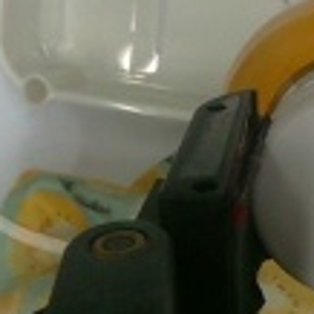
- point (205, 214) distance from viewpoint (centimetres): 7.8
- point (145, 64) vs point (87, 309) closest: point (87, 309)
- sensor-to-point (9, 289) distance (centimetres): 30.7
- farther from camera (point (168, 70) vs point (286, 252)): point (168, 70)
